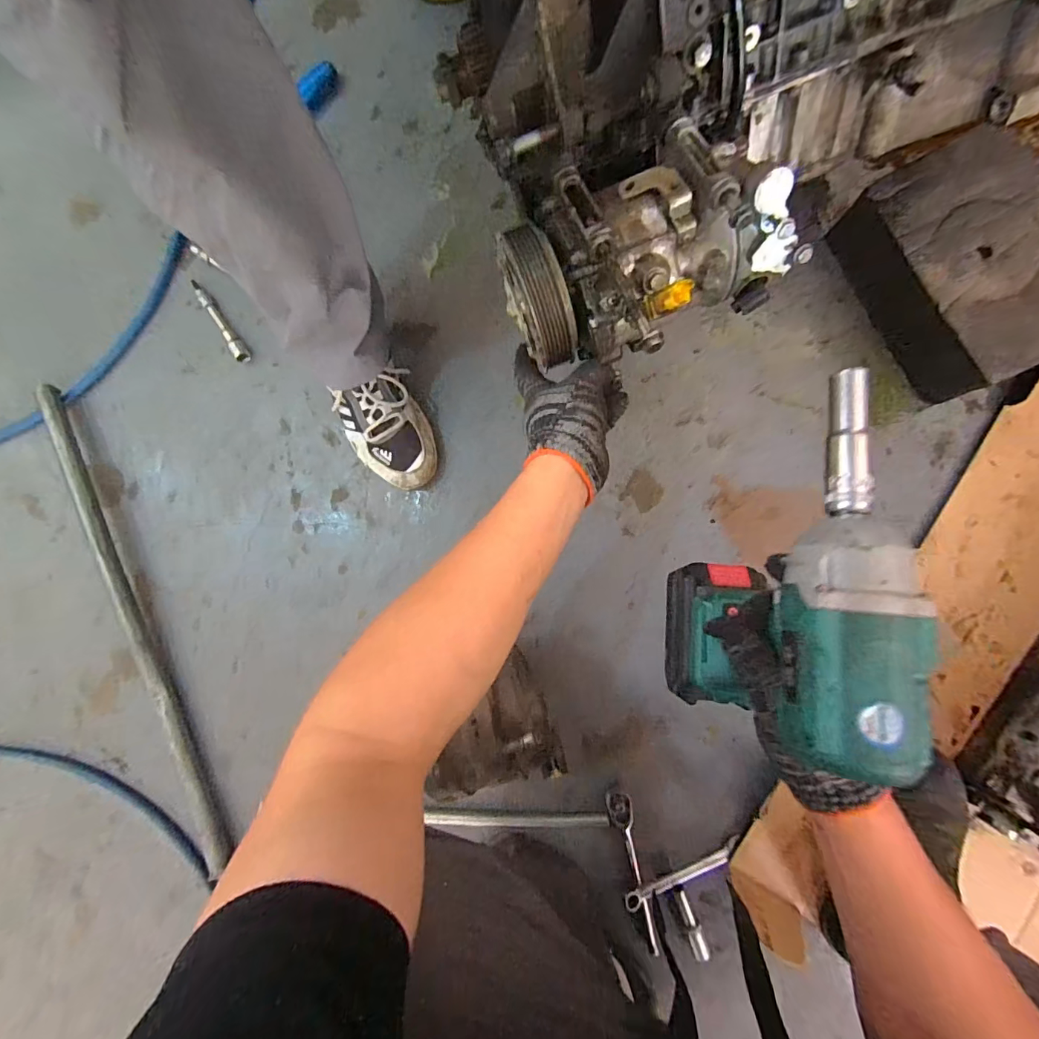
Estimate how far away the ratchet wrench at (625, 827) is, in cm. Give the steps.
Edges: (615, 788), (651, 953)
Actual span parallel to the image plane ≈ 20.2 cm
Span in the image = √((651 − 615)² + (953 − 788)²) = 169 px
Focal length ≈ 480 px
Depth = focal length × actual span / span in the image = 480 × 20.2 / 169 = 57.4 cm
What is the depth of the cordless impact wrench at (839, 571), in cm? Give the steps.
Edges: (850, 369), (850, 780)
Actual span parallel to the image plane ≈ 28.8 cm
Span in the image = 780 − 369 = 411 px
Depth = focal length × actual span / span in the image = 480 × 28.8 / 411 = 33.6 cm
